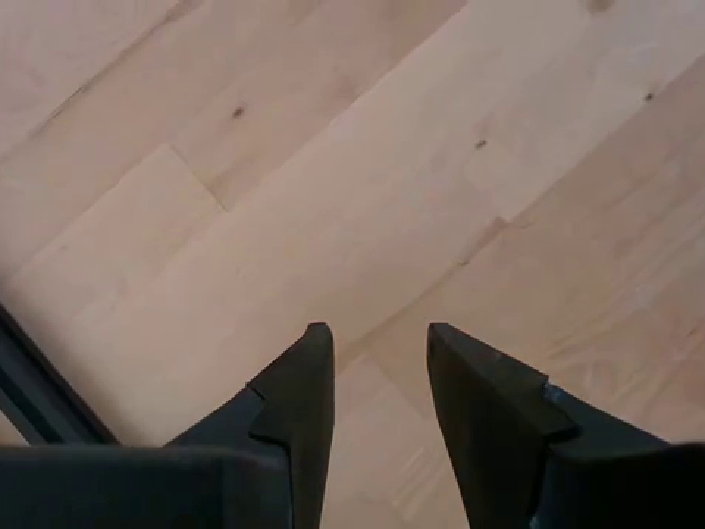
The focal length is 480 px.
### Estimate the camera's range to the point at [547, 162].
The z-distance from the camera to the point at [547, 162] is 235 millimeters.

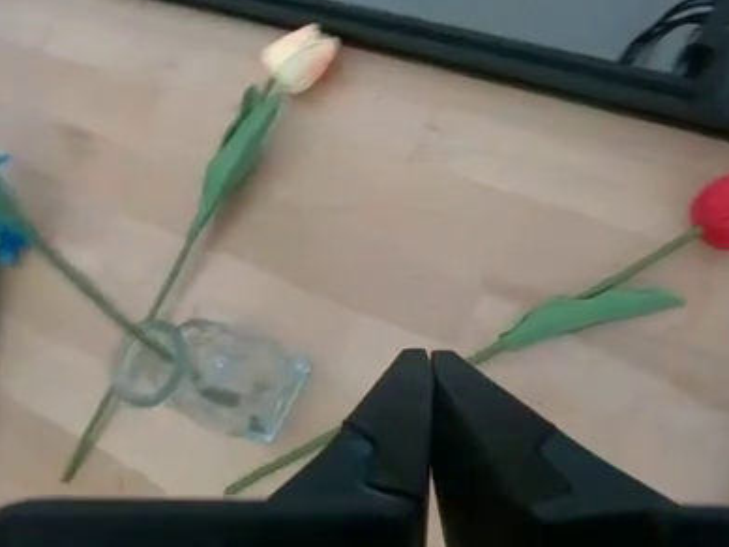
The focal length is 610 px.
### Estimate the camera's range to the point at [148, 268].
The z-distance from the camera to the point at [148, 268] is 405 millimeters.

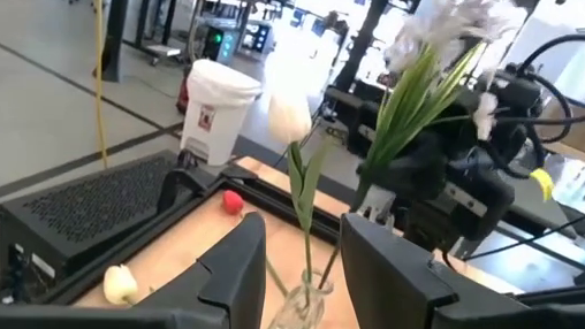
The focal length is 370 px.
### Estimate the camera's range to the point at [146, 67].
The z-distance from the camera to the point at [146, 67] is 4016 millimeters.

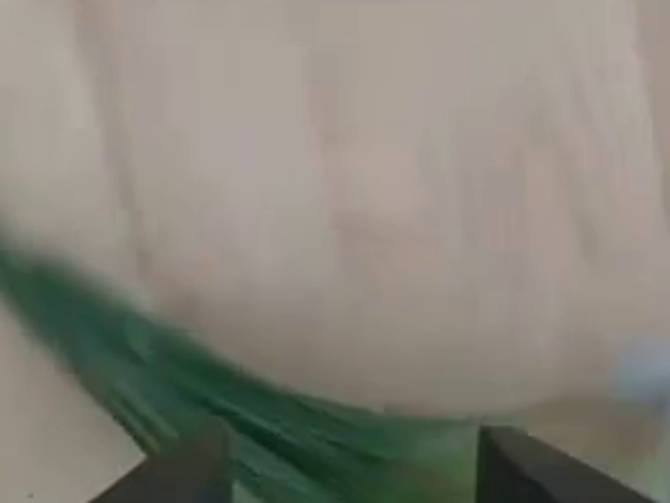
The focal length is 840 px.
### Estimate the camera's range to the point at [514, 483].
The z-distance from the camera to the point at [514, 483] is 91 millimeters.

